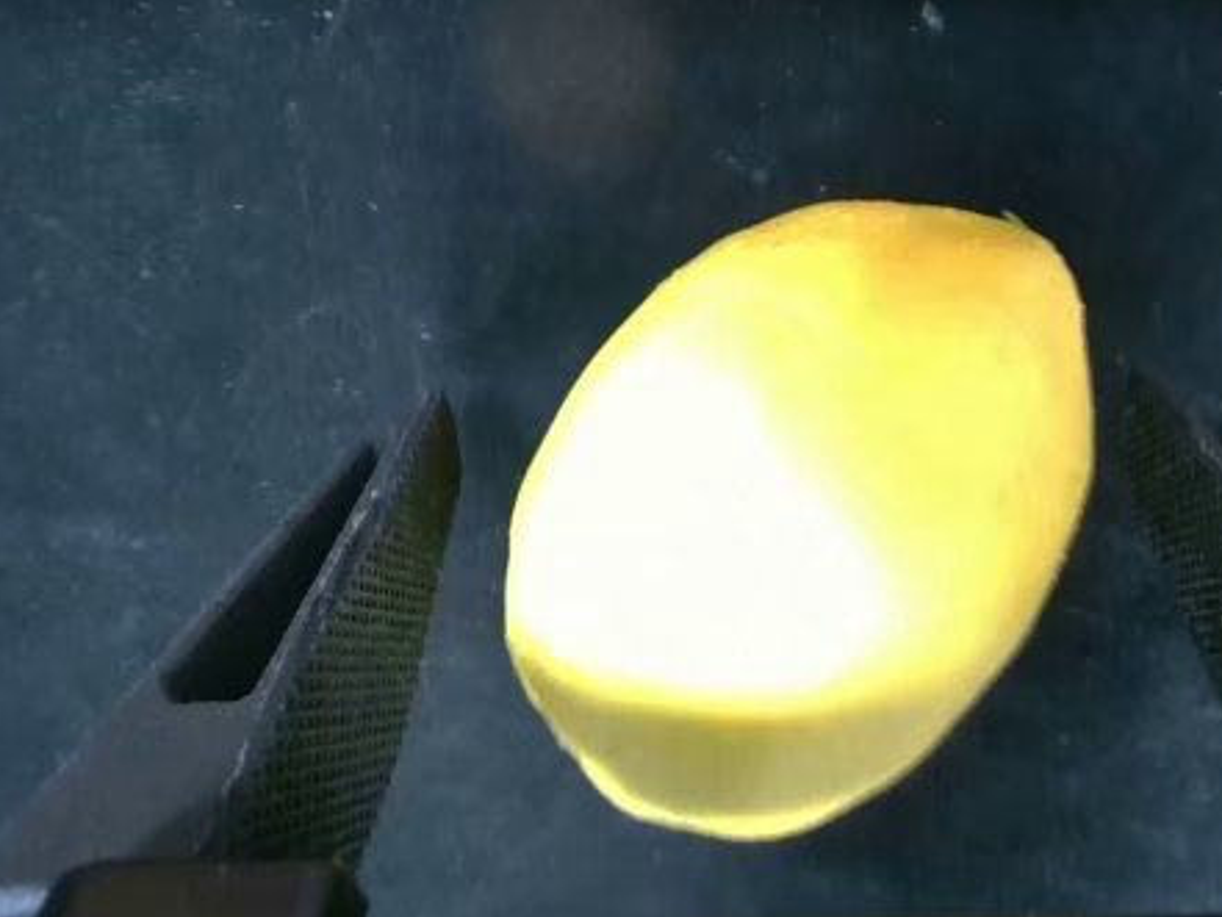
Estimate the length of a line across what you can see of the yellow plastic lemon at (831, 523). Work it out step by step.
True size ≈ 5.4 cm
Opposite edges: (613, 335), (999, 668)
Size in pixels = √((999 - 613)² + (668 - 335)²) = 510 px
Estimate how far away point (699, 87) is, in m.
0.12
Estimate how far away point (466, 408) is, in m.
0.14
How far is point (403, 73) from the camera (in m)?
0.12
